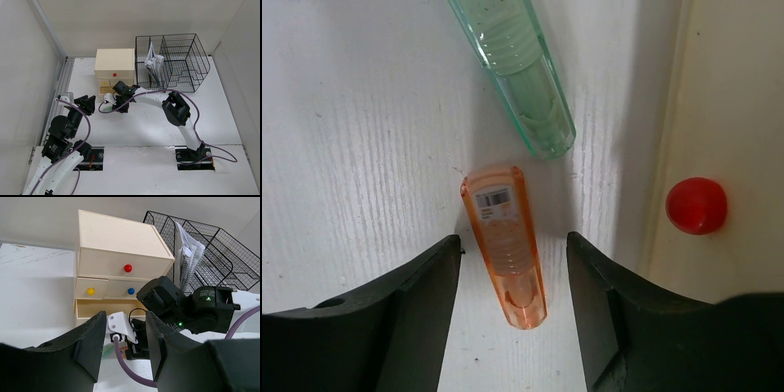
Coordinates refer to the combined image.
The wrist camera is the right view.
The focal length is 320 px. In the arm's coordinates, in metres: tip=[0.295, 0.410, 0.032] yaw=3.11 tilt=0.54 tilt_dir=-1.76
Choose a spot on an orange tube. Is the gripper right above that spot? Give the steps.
Orange tube: pixel (504, 245)
Spot straight below the gripper: (512, 240)
Error right in the picture ≈ -0.004 m
Error up in the picture ≈ 0.007 m
Picture right, in the arm's axes = (cos(yaw), sin(yaw)) = (cos(3.11), sin(3.11)) = (-1.000, 0.032)
Picture up, in the arm's axes = (-sin(yaw), cos(yaw)) = (-0.032, -1.000)
Move = error right · picture right + error up · picture up = -0.004 · (-1.000, 0.032) + 0.007 · (-0.032, -1.000) = (0.004, -0.007) m
Target = tip + move = (0.295, 0.410) + (0.004, -0.007) = (0.299, 0.403) m
Distance to move = √(0.004² + (-0.007)²) = 0.008 m
Lined up (within 0.02 m)? 0.008 < 0.02, so yes
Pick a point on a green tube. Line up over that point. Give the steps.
Green tube: pixel (522, 80)
Spot straight below the gripper: (512, 240)
Error right in the picture ≈ 0.005 m
Error up in the picture ≈ 0.069 m
Picture right, in the arm's axes = (cos(yaw), sin(yaw)) = (cos(3.11), sin(3.11)) = (-1.000, 0.032)
Picture up, in the arm's axes = (-sin(yaw), cos(yaw)) = (-0.032, -1.000)
Move = error right · picture right + error up · picture up = 0.005 · (-1.000, 0.032) + 0.069 · (-0.032, -1.000) = (-0.007, -0.069) m
Target = tip + move = (0.295, 0.410) + (-0.007, -0.069) = (0.288, 0.341) m
Distance to move = √((-0.007)² + (-0.069)²) = 0.069 m
Already lined up (within 0.02 m)? 0.069 ≥ 0.02, so no
